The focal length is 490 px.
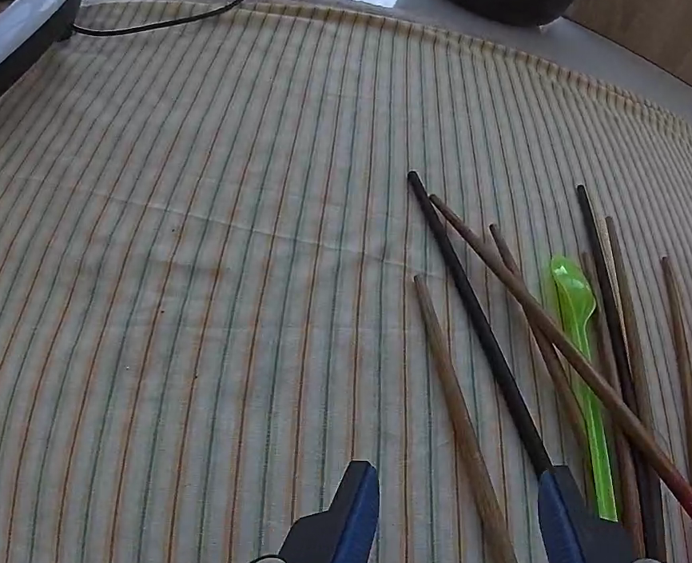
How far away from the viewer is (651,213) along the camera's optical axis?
0.274 metres

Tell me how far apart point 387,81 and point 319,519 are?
24.9 cm

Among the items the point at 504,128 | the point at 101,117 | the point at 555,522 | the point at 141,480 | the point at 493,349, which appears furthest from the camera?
the point at 504,128

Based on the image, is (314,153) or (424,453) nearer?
(424,453)

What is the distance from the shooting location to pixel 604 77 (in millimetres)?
388

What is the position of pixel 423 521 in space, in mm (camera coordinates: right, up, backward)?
(23, -78, -146)

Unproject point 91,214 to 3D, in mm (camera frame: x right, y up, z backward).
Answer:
(-106, 30, -184)

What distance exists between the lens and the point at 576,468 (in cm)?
16.6

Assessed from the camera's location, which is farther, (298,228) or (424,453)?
(298,228)

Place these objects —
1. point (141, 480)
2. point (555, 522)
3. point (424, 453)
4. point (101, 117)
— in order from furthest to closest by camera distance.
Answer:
1. point (101, 117)
2. point (424, 453)
3. point (141, 480)
4. point (555, 522)

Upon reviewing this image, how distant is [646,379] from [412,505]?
126mm

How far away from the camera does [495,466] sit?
0.162 meters

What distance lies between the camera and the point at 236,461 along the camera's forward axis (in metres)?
0.146

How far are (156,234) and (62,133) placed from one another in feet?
0.285

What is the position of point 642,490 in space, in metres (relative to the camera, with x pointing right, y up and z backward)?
(0.109, -0.077, -0.148)

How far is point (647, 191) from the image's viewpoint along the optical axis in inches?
11.30

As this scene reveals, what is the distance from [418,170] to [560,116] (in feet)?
0.469

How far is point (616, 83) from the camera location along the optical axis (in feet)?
1.282

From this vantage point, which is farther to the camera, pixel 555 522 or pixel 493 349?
pixel 493 349

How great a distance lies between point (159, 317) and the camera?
167 millimetres

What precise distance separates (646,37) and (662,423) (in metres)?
0.490

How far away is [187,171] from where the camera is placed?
0.206 metres

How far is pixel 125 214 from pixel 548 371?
18.3 centimetres
